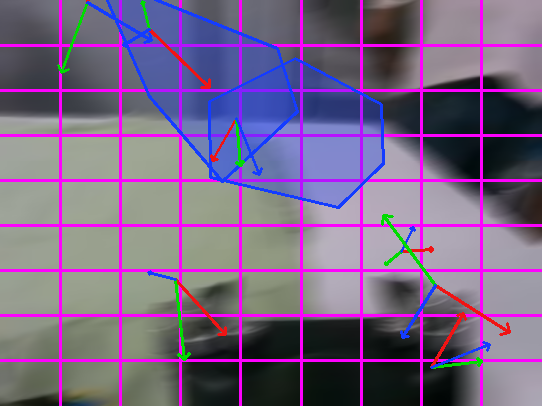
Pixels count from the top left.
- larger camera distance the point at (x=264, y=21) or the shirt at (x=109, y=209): point at (x=264, y=21)
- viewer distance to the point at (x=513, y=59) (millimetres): 633
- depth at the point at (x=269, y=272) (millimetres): 326
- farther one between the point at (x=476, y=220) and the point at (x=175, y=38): point at (x=175, y=38)
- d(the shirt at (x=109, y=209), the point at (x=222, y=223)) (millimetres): 119
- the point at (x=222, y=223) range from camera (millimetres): 386
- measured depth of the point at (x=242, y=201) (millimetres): 427
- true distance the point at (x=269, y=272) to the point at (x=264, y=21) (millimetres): 1685
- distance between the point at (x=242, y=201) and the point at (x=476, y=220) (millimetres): 283
